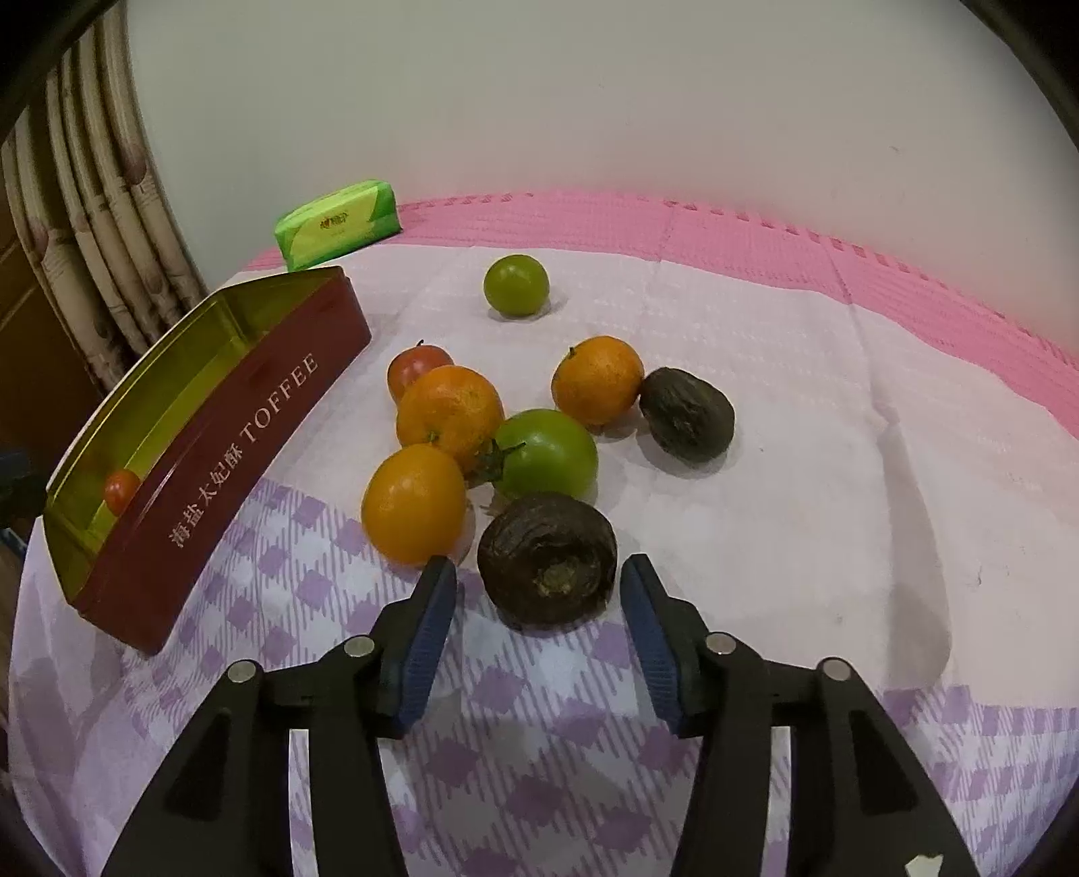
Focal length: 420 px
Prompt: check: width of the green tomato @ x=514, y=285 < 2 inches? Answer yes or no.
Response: yes

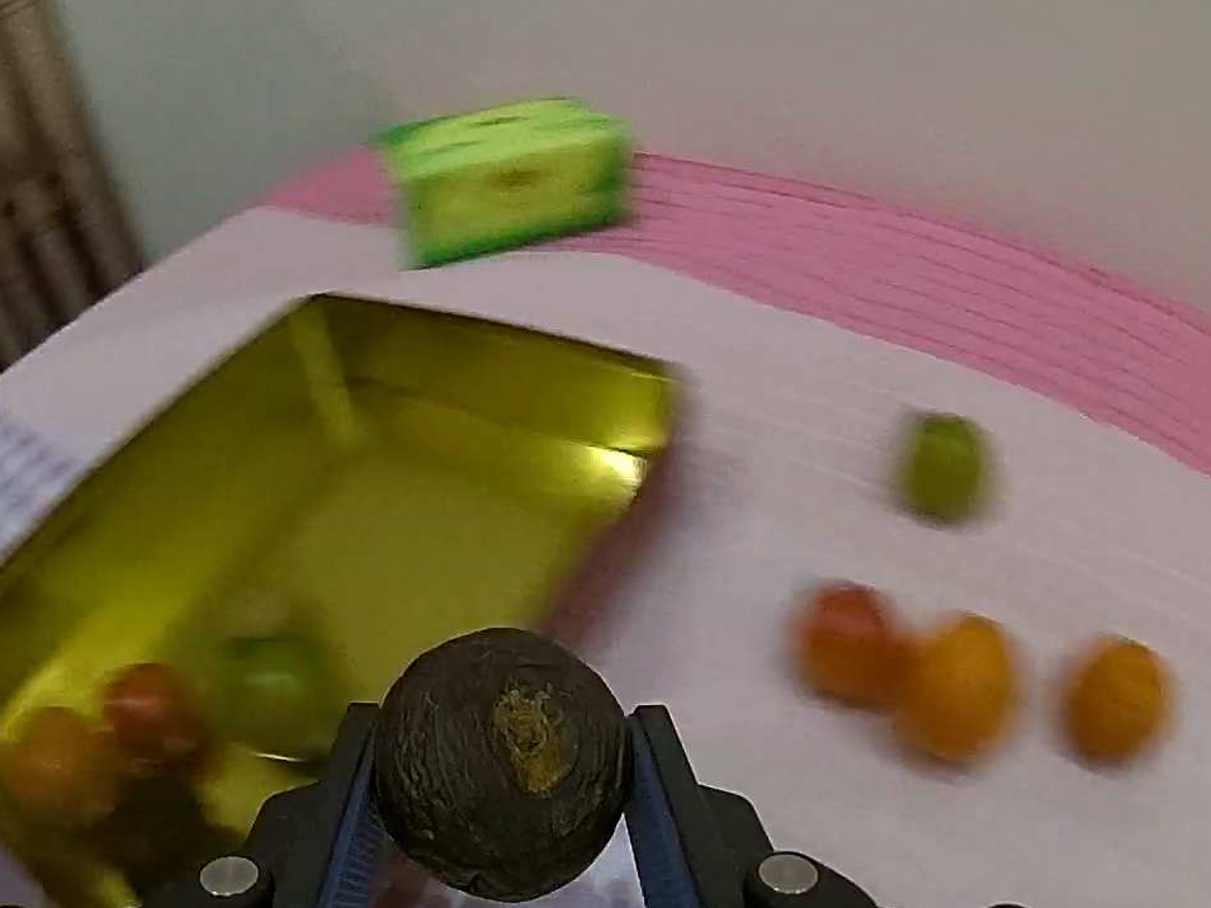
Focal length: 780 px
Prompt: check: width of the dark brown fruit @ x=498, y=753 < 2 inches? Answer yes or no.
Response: yes

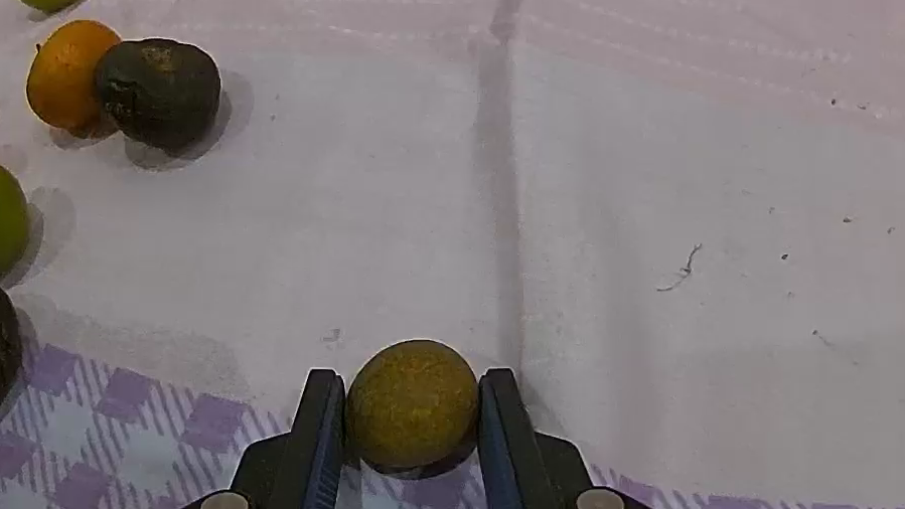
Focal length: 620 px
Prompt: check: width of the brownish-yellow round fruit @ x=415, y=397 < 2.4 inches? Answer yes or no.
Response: yes

